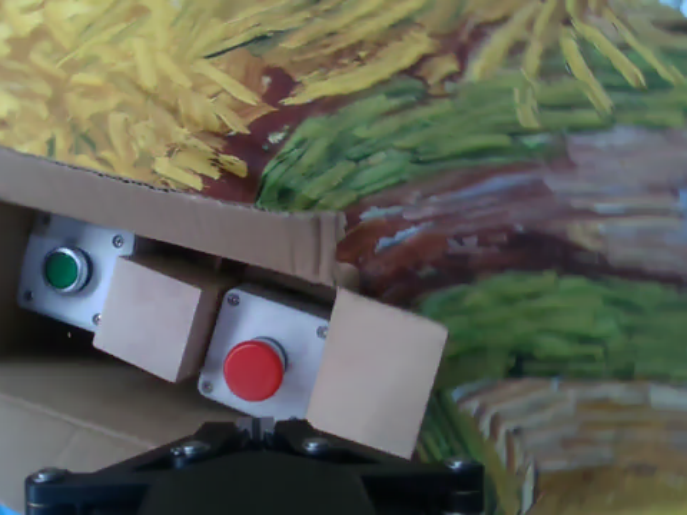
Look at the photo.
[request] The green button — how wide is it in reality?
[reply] Roughly 2.1 cm.
